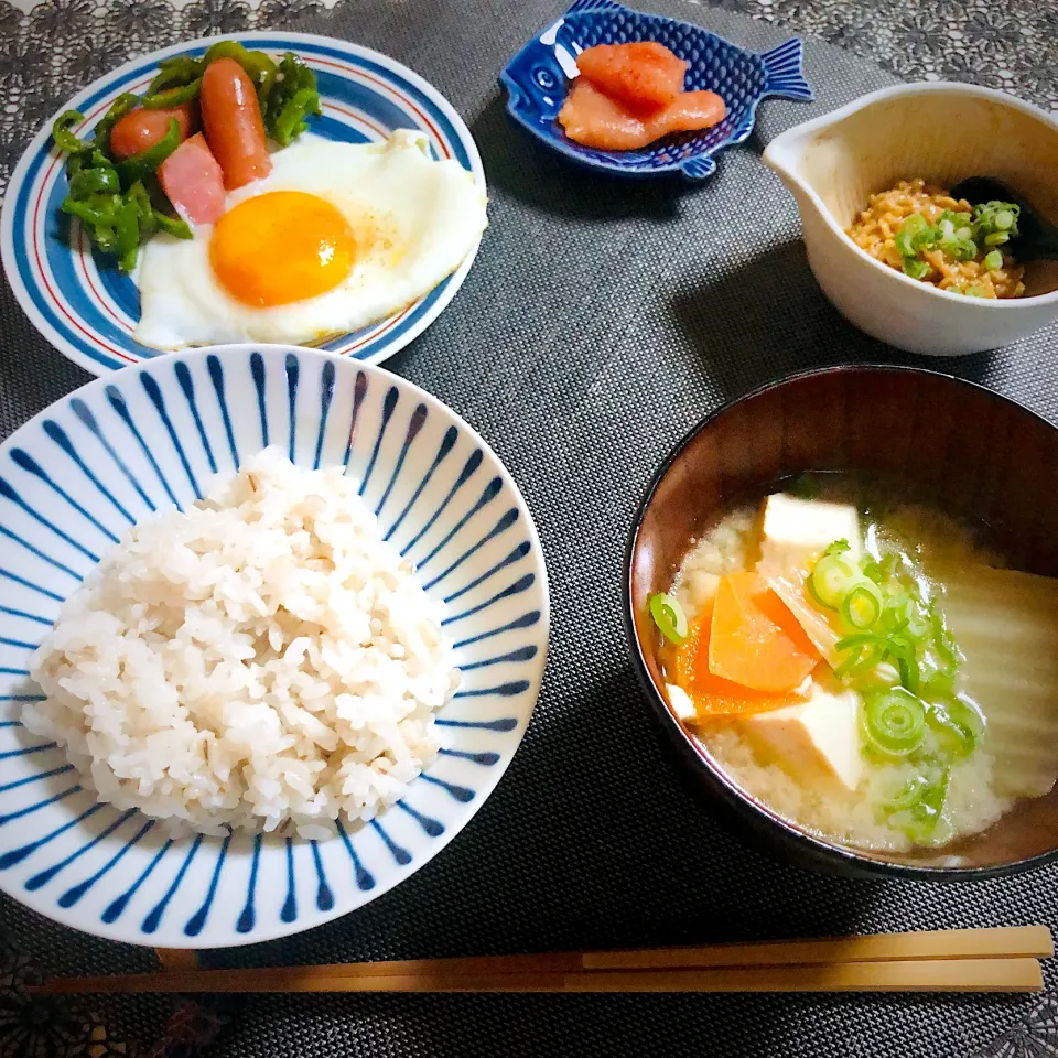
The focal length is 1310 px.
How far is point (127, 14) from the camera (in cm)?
44.0
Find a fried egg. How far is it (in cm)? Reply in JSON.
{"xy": [313, 246], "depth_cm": 37.8}
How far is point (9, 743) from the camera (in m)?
0.279
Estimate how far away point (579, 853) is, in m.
0.296
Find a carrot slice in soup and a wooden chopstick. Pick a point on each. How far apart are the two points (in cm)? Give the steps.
Carrot slice in soup: at (716, 686), depth ≈ 27.6 cm
Wooden chopstick: at (660, 972), depth ≈ 27.8 cm
Gap in the image plane ≈ 6.2 cm
Depth gap = 27.8 − 27.6 = 0.2 cm
Total distance = √(gap in the image plane² + depth gap²) = √(6.2² + 0.2²) = 6.2 cm
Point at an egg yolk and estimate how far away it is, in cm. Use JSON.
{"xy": [281, 248], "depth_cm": 37.5}
